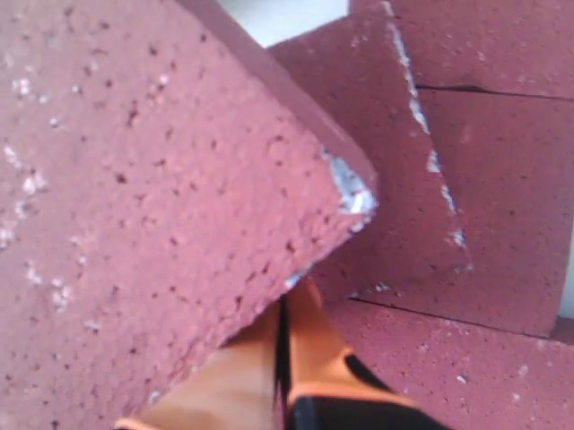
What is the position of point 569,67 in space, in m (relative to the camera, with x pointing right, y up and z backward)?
(0.139, 0.063, -0.220)

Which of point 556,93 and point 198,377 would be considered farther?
point 556,93

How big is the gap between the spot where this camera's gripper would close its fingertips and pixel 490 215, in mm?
158

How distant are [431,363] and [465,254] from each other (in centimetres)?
8.5

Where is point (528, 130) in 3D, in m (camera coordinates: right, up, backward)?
(0.123, 0.033, -0.227)

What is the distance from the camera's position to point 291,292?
10.5cm

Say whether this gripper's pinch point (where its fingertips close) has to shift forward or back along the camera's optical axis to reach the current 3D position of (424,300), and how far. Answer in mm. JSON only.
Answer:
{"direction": "forward", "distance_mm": 125}

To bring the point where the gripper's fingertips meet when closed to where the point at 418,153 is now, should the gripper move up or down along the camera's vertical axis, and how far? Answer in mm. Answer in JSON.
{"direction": "up", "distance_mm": 50}

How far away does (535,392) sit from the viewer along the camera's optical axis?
9.15 inches

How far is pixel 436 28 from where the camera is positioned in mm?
234

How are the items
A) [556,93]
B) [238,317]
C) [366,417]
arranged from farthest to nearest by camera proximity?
[556,93], [238,317], [366,417]

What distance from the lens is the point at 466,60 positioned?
232 mm

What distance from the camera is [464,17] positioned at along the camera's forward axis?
0.756 feet

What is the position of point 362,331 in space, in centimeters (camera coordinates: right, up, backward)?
(4.4, -7.8, -25.4)

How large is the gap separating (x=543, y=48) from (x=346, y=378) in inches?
8.53

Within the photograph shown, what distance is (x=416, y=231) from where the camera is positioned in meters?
0.194

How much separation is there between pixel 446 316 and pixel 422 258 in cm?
6.8

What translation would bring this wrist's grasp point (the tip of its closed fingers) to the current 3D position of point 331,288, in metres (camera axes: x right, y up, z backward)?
(0.022, -0.011, -0.085)

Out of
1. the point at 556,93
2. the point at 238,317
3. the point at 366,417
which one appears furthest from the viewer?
the point at 556,93

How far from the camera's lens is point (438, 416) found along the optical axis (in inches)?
9.67

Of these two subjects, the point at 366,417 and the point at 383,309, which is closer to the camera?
the point at 366,417

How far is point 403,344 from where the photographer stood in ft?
0.817

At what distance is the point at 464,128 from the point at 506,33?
0.051 m

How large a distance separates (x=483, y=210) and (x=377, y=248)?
7.4 centimetres

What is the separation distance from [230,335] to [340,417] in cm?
3.0

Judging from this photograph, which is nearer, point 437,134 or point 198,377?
point 198,377

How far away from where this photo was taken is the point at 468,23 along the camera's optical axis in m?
0.230
